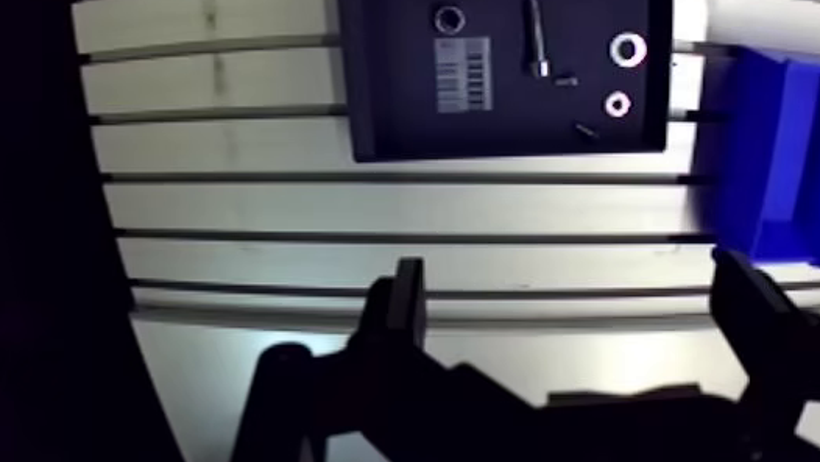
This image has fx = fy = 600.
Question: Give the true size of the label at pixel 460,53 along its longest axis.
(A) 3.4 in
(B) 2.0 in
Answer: B

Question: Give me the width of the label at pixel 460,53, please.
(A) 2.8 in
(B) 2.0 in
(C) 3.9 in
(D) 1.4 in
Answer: D

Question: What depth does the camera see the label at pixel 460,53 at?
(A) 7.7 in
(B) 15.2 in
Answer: B

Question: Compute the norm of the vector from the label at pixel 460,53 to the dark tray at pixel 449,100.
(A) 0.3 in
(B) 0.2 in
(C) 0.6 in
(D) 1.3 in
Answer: D

